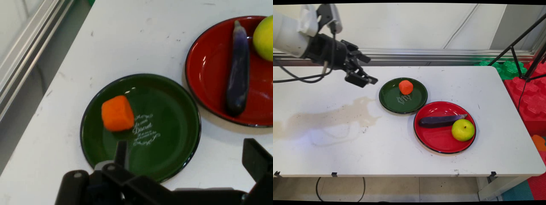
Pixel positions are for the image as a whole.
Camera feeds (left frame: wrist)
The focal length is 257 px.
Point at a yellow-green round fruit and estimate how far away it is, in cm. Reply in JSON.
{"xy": [264, 29], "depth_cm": 47.0}
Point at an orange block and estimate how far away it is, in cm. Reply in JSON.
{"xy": [117, 112], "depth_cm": 46.0}
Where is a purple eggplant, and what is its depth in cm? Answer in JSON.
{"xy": [238, 72], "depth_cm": 47.0}
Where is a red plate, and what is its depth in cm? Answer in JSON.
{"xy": [209, 55], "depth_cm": 54.1}
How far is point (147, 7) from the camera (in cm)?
65.7
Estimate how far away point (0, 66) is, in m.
0.664
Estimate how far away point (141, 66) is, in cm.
57.0
